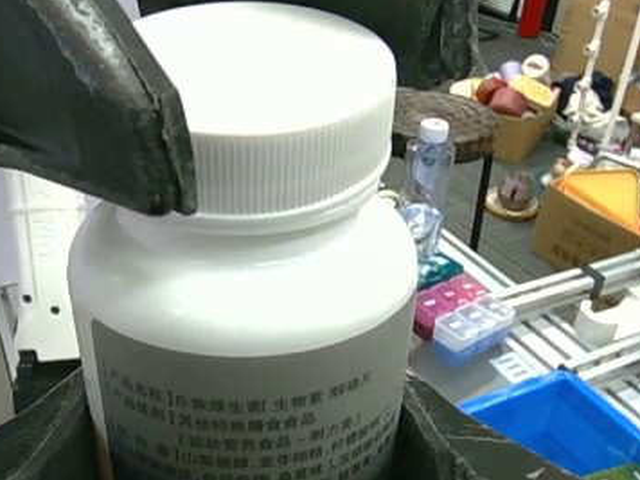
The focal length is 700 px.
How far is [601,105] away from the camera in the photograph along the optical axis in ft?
11.463

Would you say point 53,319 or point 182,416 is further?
point 53,319

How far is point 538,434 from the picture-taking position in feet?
2.097

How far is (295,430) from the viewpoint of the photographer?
0.091 meters

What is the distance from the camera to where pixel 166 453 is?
0.299ft

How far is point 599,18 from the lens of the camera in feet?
10.356

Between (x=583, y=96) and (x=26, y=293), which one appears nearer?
(x=26, y=293)

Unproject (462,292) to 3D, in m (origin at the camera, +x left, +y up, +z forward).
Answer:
(-0.154, -0.058, 0.786)

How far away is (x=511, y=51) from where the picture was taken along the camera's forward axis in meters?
4.508

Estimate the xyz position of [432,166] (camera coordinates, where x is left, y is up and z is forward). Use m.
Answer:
(-0.135, 0.089, 0.885)

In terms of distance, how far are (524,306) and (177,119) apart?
78.6 cm

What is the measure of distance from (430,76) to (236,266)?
36 millimetres

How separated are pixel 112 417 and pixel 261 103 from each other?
0.050 metres

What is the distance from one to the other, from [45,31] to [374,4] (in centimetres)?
4.6

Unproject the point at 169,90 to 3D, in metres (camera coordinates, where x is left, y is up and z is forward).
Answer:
(0.014, 0.014, 0.064)

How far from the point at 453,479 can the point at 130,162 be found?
0.057 m

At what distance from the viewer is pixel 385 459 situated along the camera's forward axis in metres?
0.108

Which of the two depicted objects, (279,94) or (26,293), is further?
(26,293)

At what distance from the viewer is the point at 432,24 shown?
9.1 cm

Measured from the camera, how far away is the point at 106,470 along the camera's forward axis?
0.108 metres

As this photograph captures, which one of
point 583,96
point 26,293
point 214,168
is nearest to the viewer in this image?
point 214,168

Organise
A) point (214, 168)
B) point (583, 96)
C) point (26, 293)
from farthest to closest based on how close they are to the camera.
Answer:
1. point (583, 96)
2. point (26, 293)
3. point (214, 168)

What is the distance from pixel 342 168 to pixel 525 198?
2.831 metres
